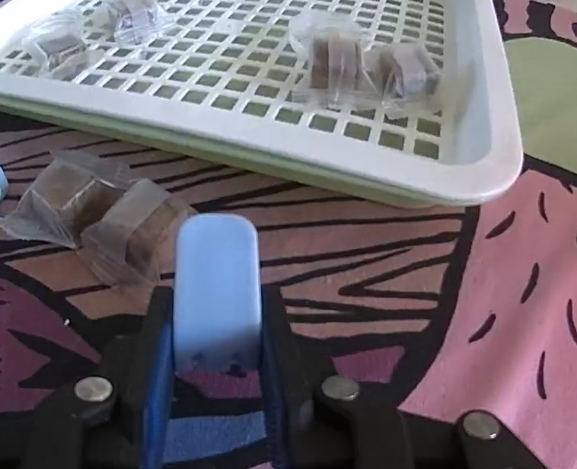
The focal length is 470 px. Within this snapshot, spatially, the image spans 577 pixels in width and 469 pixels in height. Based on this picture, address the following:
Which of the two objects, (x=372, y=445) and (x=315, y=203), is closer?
(x=372, y=445)

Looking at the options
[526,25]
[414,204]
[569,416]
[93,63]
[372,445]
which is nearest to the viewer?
[372,445]

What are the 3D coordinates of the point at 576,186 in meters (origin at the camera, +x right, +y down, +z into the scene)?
(0.144, -0.018, 0.199)

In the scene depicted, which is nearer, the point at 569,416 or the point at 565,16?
the point at 569,416

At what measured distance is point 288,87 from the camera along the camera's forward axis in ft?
0.721

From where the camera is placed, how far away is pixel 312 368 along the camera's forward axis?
90mm

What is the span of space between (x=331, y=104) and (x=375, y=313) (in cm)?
10.2

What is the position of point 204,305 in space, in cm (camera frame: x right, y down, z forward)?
(-1.9, 1.7, 10.6)

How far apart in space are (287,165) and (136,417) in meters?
0.103

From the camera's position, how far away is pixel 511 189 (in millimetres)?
198

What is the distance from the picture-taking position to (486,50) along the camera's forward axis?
20.7cm

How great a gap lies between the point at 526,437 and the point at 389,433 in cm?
9.1

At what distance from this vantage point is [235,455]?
0.125m

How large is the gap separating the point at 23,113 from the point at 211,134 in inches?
5.42

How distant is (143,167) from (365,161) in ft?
0.334

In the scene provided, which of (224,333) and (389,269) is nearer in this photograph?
(224,333)

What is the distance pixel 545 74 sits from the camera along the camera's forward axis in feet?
0.863

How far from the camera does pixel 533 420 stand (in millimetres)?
131

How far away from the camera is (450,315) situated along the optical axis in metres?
0.157

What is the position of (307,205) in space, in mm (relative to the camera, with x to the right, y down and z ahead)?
(8, -12, 188)

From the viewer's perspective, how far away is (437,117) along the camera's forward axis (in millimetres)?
210

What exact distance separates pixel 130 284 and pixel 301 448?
0.105 meters

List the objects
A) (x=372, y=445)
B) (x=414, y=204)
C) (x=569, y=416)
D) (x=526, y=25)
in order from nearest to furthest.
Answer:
(x=372, y=445) < (x=569, y=416) < (x=414, y=204) < (x=526, y=25)
